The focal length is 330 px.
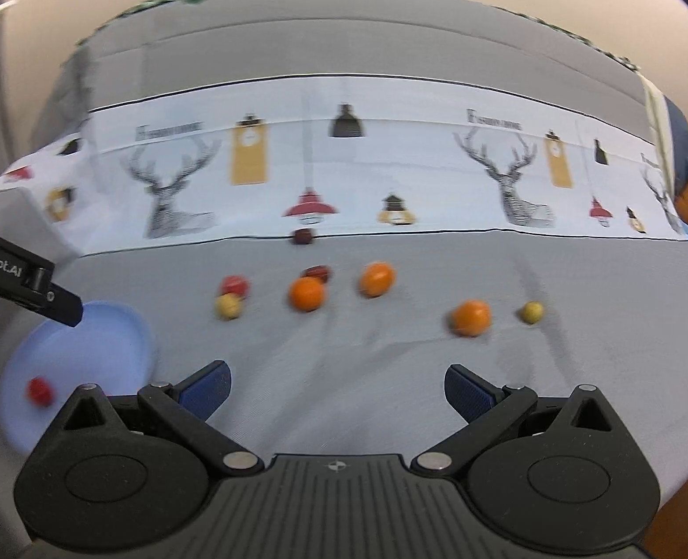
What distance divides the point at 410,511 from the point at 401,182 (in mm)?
538

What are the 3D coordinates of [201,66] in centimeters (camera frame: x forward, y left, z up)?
(46.5, 25.5, 38.9)

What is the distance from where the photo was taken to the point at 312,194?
1.702 feet

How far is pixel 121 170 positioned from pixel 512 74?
795mm

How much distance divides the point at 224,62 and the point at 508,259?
57.8 centimetres

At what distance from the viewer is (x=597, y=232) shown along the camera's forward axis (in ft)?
1.707

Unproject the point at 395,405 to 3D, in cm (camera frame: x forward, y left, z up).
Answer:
(24.9, -4.1, -10.1)

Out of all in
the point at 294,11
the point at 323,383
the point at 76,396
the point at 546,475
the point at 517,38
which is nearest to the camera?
the point at 546,475

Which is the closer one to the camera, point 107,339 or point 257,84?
point 107,339

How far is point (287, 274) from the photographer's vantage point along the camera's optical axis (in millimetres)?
394

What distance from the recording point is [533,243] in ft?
1.552

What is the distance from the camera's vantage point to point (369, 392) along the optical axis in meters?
0.259

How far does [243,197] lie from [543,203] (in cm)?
55.4

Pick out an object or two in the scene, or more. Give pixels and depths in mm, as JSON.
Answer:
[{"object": "grey tabletop cloth", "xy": [342, 390], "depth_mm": 261}, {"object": "small yellow-green fruit", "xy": [532, 312], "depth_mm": 328}, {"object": "dark date", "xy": [317, 273], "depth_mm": 372}]

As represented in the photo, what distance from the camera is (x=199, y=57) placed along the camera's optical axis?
0.458m

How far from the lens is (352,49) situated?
490 millimetres

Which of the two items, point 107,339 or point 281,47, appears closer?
point 107,339

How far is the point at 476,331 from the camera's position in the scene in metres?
0.310
